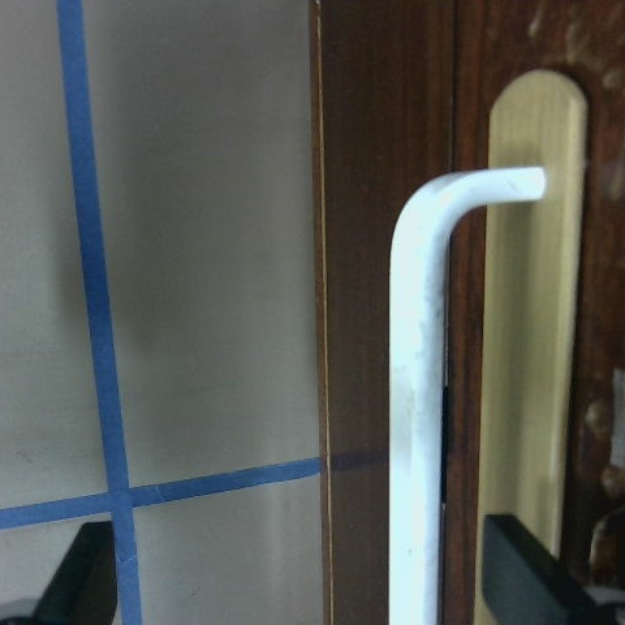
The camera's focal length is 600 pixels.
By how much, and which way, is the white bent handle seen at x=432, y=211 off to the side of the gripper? 0.03 m right.
